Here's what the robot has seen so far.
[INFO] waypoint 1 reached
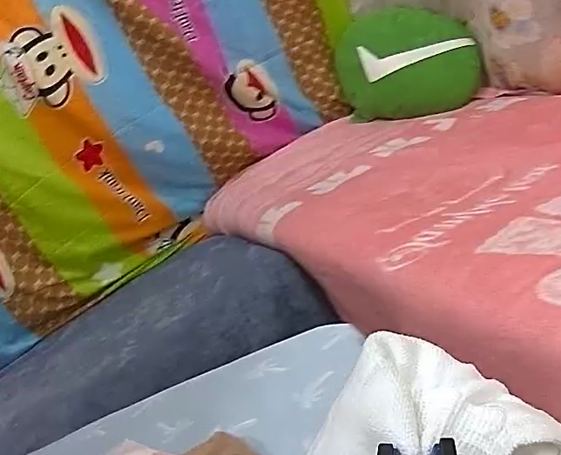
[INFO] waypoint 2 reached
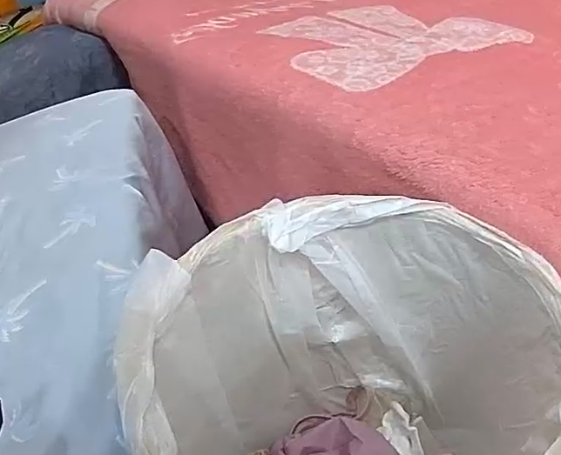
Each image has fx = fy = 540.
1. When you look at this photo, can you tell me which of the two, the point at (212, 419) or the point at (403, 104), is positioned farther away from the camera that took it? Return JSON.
{"result": "point at (403, 104)"}
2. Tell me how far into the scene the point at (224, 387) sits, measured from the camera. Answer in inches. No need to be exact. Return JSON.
{"result_in": 15}
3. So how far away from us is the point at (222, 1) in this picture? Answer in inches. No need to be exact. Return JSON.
{"result_in": 29}
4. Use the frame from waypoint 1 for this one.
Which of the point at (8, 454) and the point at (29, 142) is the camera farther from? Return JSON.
{"result": "point at (29, 142)"}
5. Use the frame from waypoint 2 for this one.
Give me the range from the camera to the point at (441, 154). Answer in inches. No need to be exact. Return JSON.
{"result_in": 14}
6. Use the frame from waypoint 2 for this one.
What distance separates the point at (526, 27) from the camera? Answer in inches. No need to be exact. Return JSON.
{"result_in": 22}
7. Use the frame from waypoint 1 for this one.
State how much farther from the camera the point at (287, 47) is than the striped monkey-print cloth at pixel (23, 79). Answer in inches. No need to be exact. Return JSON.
{"result_in": 11}
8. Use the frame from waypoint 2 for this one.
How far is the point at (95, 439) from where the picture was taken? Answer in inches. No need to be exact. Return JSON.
{"result_in": 10}
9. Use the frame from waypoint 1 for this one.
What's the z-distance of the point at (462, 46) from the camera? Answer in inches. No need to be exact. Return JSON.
{"result_in": 47}
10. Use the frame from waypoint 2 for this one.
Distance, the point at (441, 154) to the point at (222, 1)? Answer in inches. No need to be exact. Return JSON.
{"result_in": 20}
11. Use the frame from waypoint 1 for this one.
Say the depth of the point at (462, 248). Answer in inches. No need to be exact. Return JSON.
{"result_in": 22}
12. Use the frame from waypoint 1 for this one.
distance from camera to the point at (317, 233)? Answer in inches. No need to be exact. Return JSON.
{"result_in": 31}
